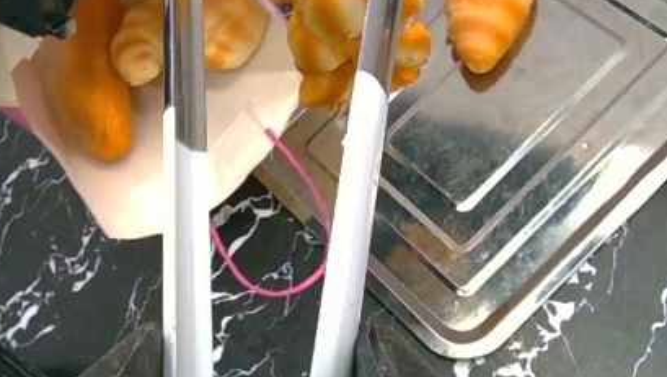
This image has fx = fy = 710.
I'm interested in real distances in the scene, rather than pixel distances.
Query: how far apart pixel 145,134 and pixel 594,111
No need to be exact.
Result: 322 mm
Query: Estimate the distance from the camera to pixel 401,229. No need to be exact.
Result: 523 mm
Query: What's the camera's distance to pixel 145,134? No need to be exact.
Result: 507 mm
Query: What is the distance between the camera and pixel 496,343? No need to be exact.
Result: 472 mm
